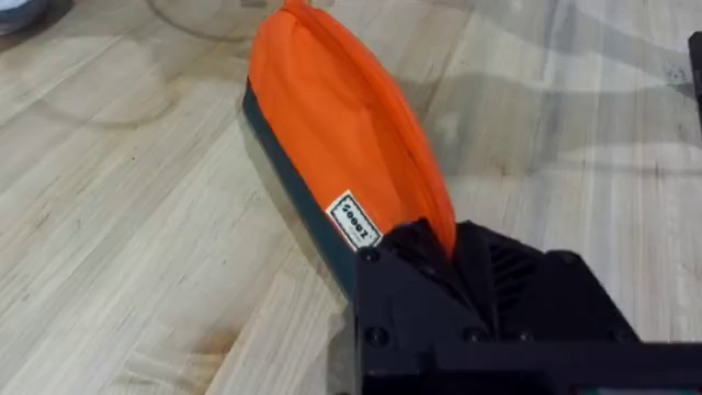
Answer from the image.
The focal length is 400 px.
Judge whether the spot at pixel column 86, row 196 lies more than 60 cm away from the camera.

no

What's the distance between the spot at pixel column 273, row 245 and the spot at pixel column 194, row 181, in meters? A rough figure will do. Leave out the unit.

0.07

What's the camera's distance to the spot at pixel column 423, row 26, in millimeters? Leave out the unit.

419

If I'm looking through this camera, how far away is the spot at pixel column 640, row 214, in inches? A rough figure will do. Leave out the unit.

12

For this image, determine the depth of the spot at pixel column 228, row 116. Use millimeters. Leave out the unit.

314

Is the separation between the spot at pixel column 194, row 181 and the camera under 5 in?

no

